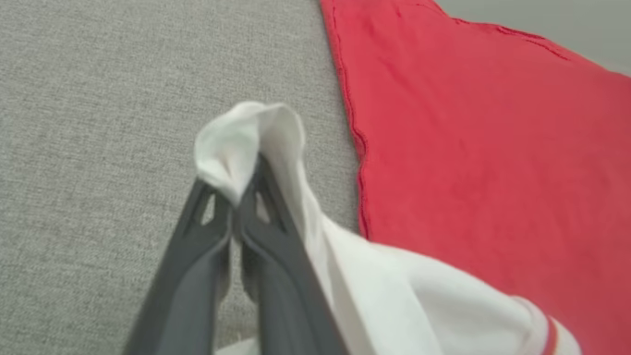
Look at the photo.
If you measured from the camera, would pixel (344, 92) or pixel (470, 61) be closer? Pixel (344, 92)
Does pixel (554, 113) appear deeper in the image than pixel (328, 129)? Yep
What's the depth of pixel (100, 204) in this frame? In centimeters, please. 15.7 cm
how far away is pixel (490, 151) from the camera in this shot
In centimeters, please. 26.1 cm
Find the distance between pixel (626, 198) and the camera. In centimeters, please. 27.7 cm
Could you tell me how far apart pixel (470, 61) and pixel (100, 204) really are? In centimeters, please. 27.2 cm
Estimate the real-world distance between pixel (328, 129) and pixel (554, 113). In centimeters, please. 17.0 cm
